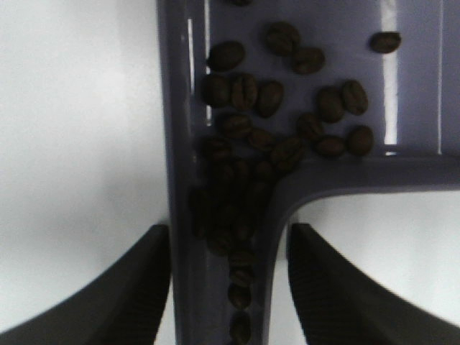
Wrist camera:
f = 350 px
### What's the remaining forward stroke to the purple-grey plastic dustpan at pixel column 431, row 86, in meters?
0.009 m

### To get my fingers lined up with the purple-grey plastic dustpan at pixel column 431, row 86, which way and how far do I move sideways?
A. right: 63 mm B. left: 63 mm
A

